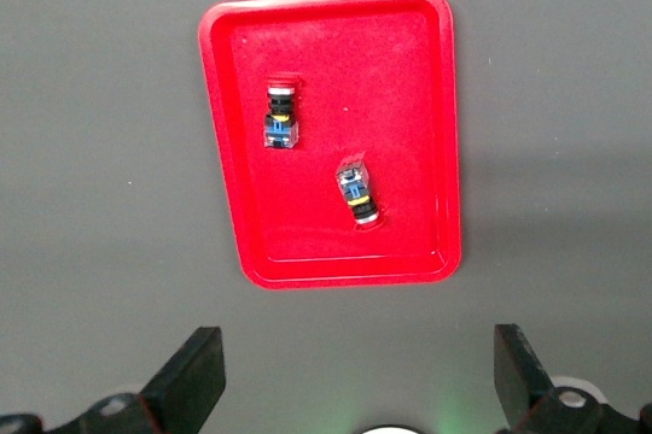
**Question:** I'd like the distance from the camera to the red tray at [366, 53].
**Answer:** about 51.3 centimetres

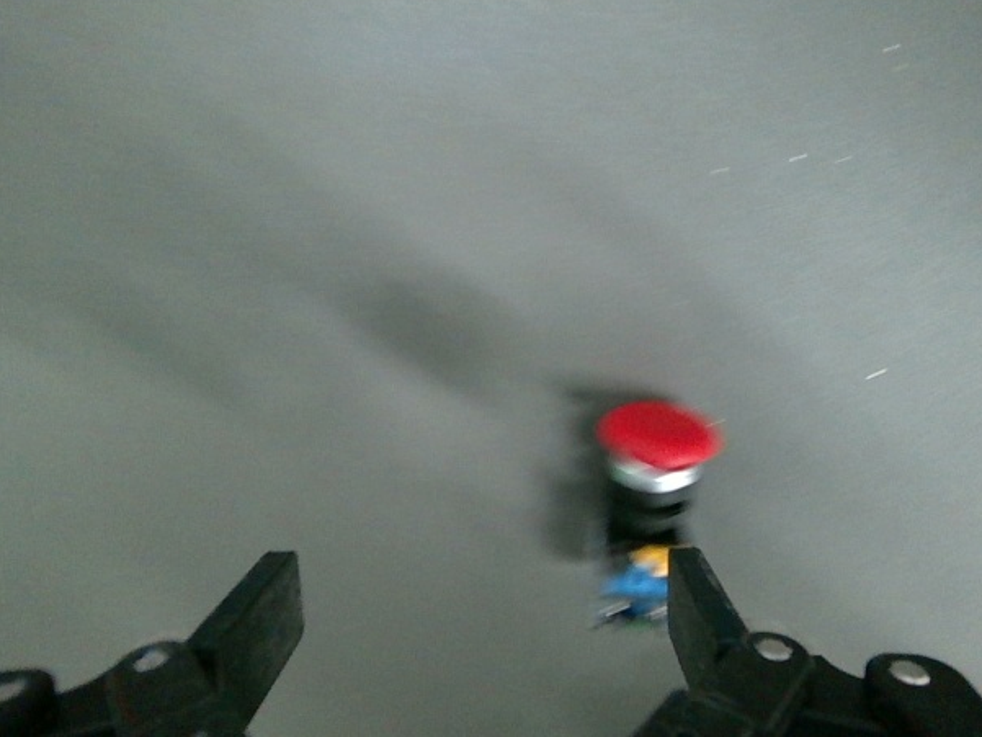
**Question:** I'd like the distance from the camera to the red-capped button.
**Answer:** about 21.3 centimetres

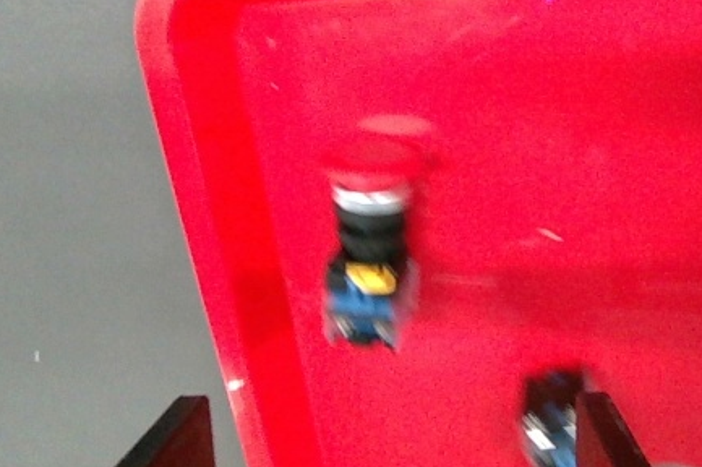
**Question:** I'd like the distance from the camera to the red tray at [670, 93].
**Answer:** about 22.2 centimetres

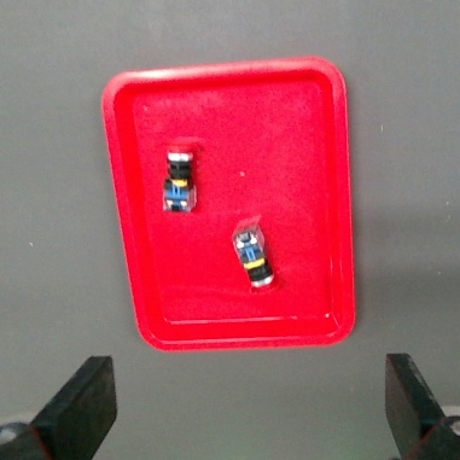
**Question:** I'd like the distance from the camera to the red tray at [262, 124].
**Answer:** about 53.4 centimetres

